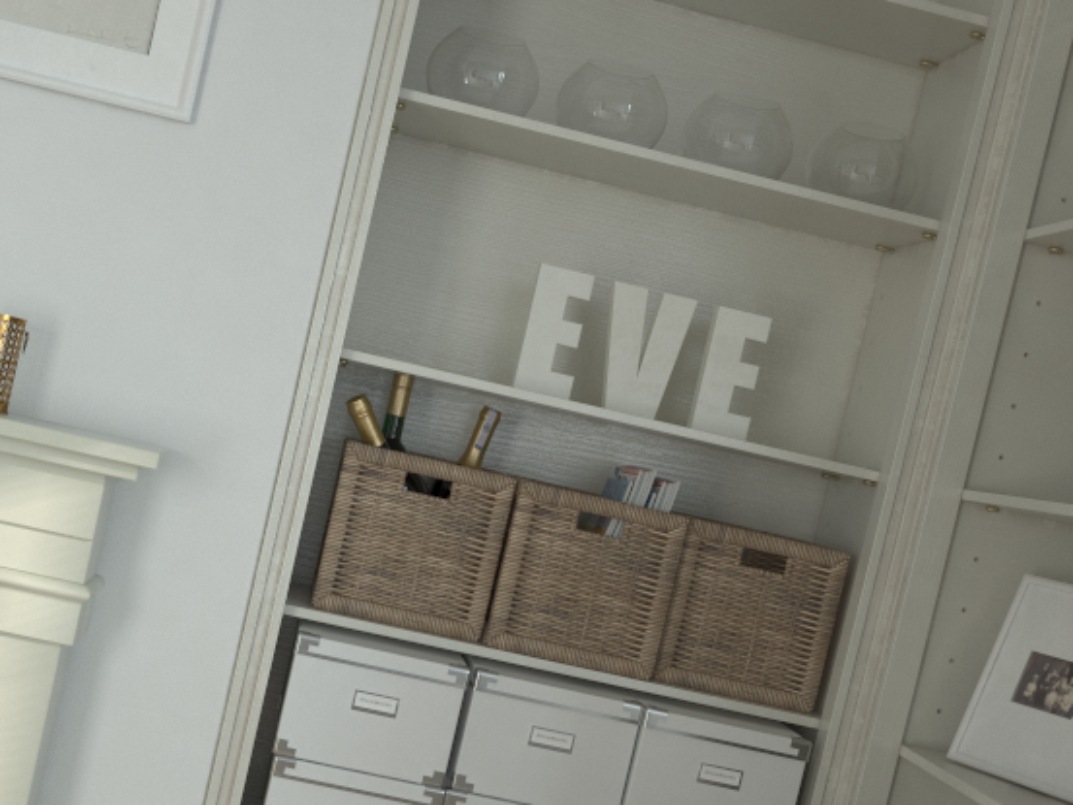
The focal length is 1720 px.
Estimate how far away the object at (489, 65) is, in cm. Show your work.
Opposite edges: (428, 60), (538, 87)
Physical span ≈ 18.3 cm
Span in the image = √((538 − 428)² + (87 − 60)²) = 113 px
Depth = focal length × physical span ÷ span in the image = 1720 × 18.3 ÷ 113 = 278.5 cm
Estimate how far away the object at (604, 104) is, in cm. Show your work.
Opposite edges: (557, 95), (666, 121)
Physical span ≈ 18.2 cm
Span in the image = √((666 − 557)² + (121 − 95)²) = 112 px
Depth = focal length × physical span ÷ span in the image = 1720 × 18.2 ÷ 112 = 279.5 cm
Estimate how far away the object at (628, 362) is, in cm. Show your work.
Opposite edges: (526, 324), (757, 380)
Physical span ≈ 38.7 cm
Span in the image = √((757 − 526)² + (380 − 324)²) = 238 px
Depth = focal length × physical span ÷ span in the image = 1720 × 38.7 ÷ 238 = 279.7 cm
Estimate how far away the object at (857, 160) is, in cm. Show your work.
Opposite edges: (810, 154), (906, 175)
Physical span ≈ 16.3 cm
Span in the image = √((906 − 810)² + (175 − 154)²) = 98 px
Depth = focal length × physical span ÷ span in the image = 1720 × 16.3 ÷ 98 = 286.1 cm
